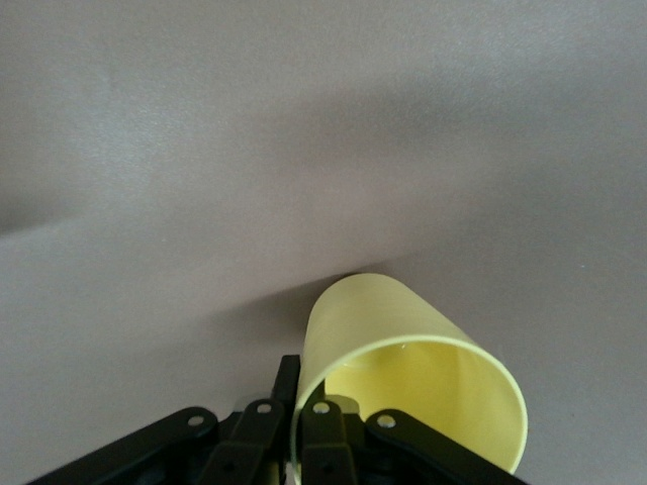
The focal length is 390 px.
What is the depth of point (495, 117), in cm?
18.1
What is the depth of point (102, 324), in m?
0.192
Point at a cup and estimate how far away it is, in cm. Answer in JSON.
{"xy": [349, 354], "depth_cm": 11.6}
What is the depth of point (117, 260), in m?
0.184
